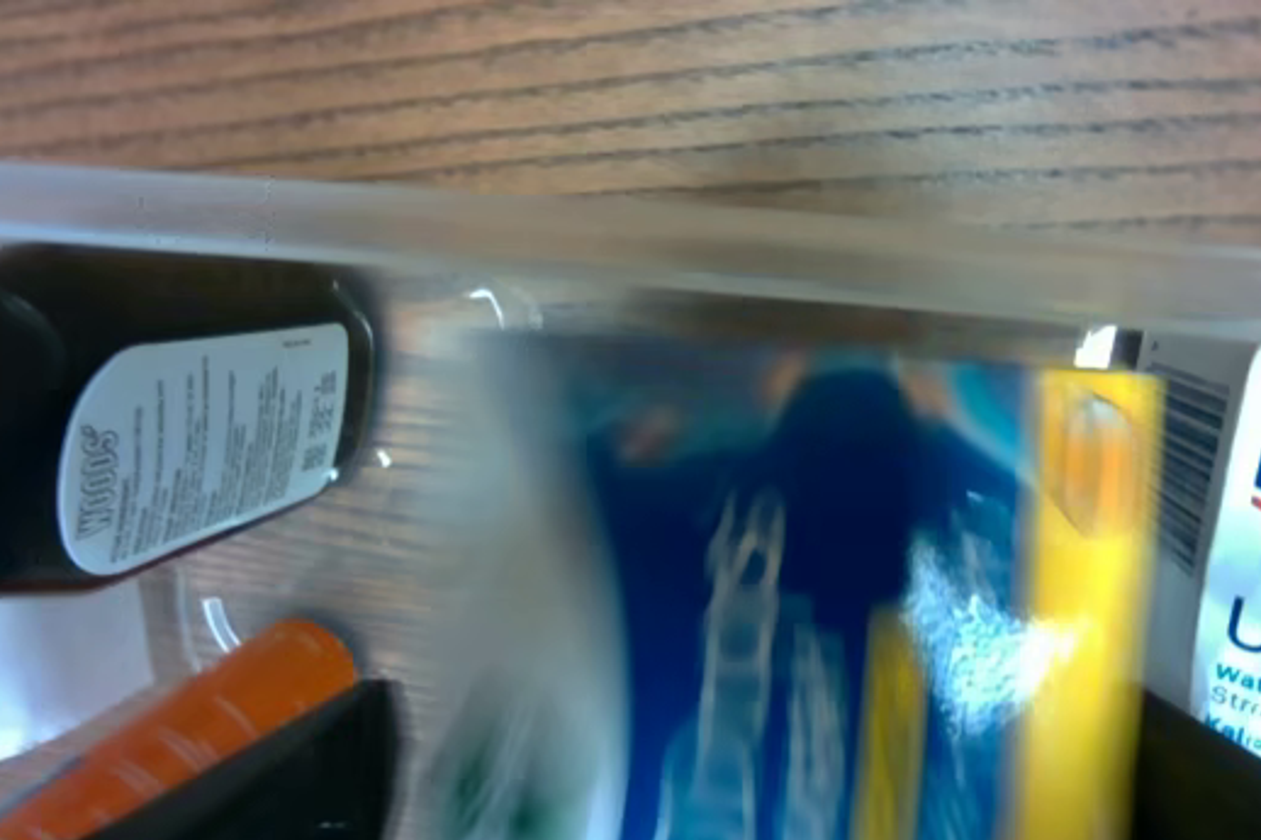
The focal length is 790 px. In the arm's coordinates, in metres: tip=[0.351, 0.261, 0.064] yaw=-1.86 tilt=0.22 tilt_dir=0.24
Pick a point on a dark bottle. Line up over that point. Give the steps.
Dark bottle: pixel (171, 368)
Where the gripper would land: (776, 520)
Gap right in the image: about -0.086 m
Gap up in the image: about 0.038 m
Image right, in the arm's axes = (cos(yaw), sin(yaw)) = (cos(-1.86), sin(-1.86)) = (-0.285, -0.958)
Image up, in the arm's axes = (-sin(yaw), cos(yaw)) = (0.958, -0.285)
Move = gap right * image right + gap up * image up = -0.086 * (-0.285, -0.958) + 0.038 * (0.958, -0.285) = (0.061, 0.072) m
Target = tip + move = (0.351, 0.261) + (0.061, 0.072) = (0.412, 0.333) m
Length of the move = sqrt(0.061^2 + 0.072^2) = 0.094 m
Lined up before moving (within 0.02 m)? 0.094 >= 0.02, so no
